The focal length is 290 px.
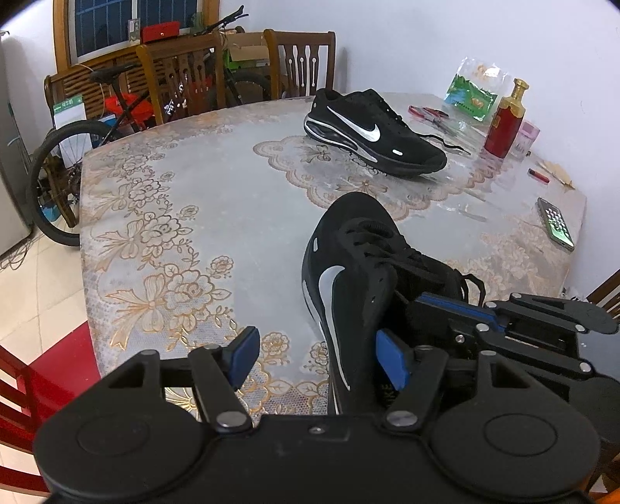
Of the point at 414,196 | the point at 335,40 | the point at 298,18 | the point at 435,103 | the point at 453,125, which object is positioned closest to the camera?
the point at 414,196

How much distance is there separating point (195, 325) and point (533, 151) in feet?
3.983

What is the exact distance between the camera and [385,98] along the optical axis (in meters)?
0.859

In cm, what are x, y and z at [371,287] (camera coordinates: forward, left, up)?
(17.5, -3.3, -1.4)

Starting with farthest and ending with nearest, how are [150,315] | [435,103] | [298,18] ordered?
[298,18]
[435,103]
[150,315]

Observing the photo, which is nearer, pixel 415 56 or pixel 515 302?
pixel 515 302

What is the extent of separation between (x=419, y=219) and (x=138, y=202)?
0.424 meters

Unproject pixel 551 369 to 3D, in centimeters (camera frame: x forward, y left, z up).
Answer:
(9.1, -10.4, -4.6)

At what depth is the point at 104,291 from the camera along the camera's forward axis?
0.859ft

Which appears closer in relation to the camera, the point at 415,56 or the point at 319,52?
the point at 415,56

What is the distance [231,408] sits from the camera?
0.205 ft

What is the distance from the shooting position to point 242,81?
146.0cm

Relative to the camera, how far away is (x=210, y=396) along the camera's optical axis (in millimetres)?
66

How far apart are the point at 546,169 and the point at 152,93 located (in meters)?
1.494

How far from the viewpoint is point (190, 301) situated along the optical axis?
27.3 centimetres

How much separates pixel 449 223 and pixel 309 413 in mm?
347

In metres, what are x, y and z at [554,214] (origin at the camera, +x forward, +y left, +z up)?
(0.501, -0.556, 0.119)

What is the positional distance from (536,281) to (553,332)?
1.032ft

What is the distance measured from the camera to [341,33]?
1222 millimetres

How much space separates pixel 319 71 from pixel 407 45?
0.502 m

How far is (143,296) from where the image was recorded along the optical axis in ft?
0.880

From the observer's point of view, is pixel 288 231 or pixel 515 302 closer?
pixel 515 302

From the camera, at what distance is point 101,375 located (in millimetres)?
203
